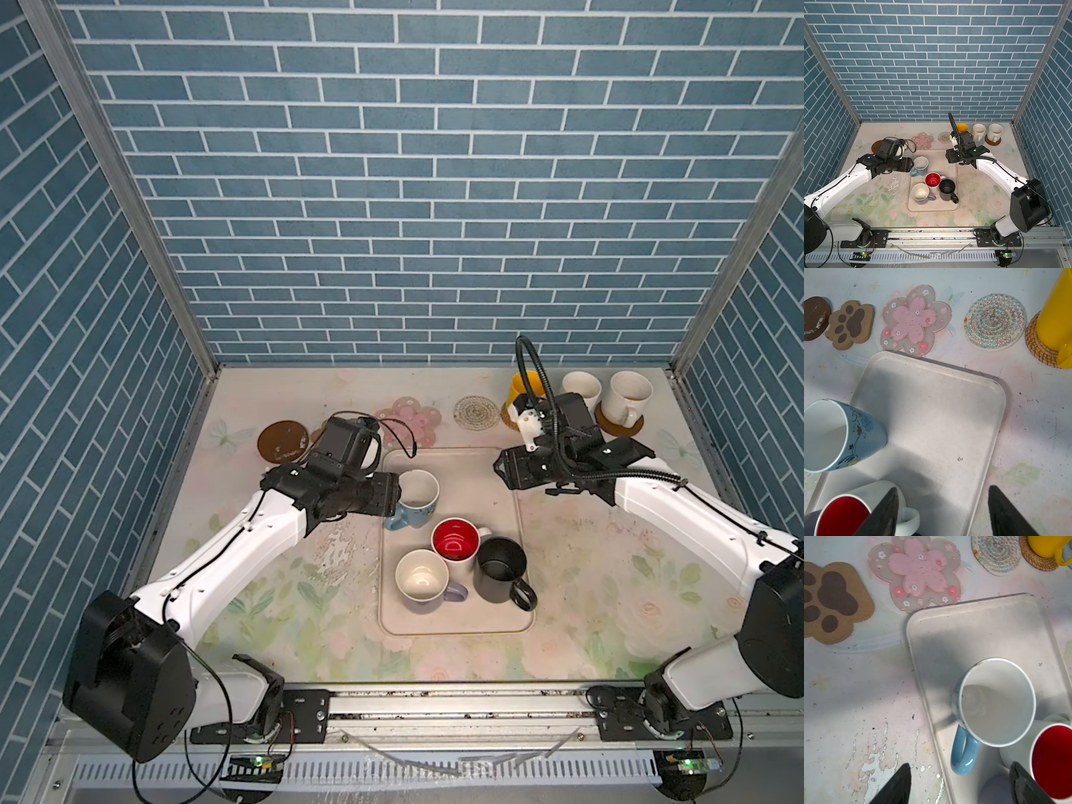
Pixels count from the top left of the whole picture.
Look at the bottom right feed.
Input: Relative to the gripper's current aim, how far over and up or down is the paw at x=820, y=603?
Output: left 7.5 inches, then up 3.4 inches
